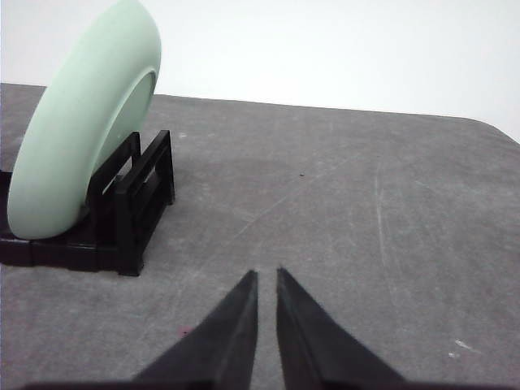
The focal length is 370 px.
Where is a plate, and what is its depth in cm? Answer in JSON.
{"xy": [94, 101], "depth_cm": 21.8}
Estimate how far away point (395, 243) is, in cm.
35.5
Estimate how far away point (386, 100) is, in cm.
70.5
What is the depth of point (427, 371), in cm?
23.9
